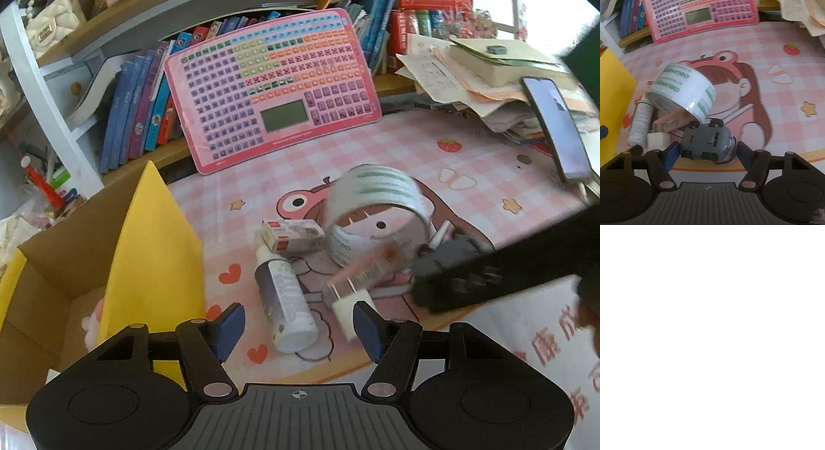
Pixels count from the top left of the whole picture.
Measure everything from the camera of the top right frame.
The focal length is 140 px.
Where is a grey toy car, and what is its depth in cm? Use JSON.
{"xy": [707, 142], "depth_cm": 12.0}
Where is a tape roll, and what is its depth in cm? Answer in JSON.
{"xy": [682, 90], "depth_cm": 14.7}
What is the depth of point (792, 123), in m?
0.16
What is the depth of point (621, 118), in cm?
25.4
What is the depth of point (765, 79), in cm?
20.8
